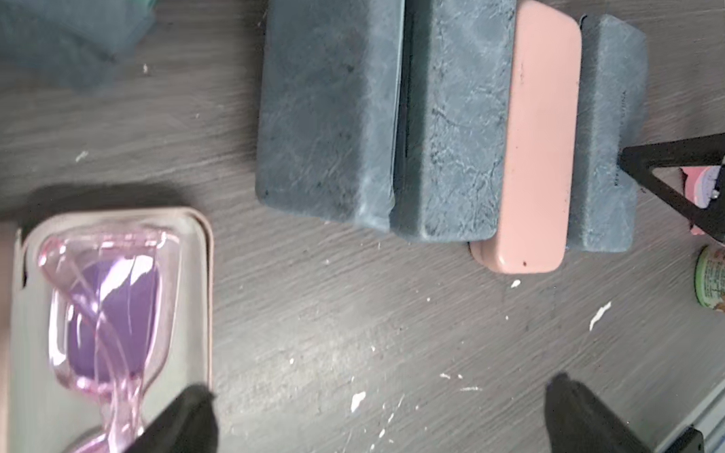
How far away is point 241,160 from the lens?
22.1cm

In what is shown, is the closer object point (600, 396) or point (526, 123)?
point (526, 123)

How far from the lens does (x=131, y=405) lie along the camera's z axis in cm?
20.9

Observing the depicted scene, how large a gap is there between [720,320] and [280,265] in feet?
1.74

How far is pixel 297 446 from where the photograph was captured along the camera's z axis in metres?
0.26

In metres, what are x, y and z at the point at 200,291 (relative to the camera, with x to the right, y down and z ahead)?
(-0.071, 0.025, 0.210)

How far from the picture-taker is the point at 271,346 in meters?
0.24

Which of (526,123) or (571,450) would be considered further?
(526,123)

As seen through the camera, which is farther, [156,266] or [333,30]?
[156,266]

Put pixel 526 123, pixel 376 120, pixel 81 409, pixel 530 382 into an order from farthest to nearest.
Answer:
pixel 530 382 > pixel 526 123 > pixel 81 409 > pixel 376 120

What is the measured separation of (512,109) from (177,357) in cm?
21.8

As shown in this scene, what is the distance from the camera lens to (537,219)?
294mm

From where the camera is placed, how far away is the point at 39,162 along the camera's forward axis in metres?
0.18

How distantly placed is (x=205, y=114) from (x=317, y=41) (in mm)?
70

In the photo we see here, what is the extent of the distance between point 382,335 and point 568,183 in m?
0.16

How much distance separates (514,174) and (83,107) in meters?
0.23

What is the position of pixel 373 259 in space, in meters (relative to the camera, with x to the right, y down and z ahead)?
(0.007, 0.016, 0.269)

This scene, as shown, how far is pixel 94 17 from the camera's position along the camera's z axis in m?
0.12

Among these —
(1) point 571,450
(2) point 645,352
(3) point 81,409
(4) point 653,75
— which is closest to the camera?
(1) point 571,450

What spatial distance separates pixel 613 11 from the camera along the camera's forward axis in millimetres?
363

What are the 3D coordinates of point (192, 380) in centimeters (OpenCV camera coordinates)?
(-7.7, 6.4, 22.3)

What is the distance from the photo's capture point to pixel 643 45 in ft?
1.10

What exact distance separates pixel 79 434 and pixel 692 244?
0.53m
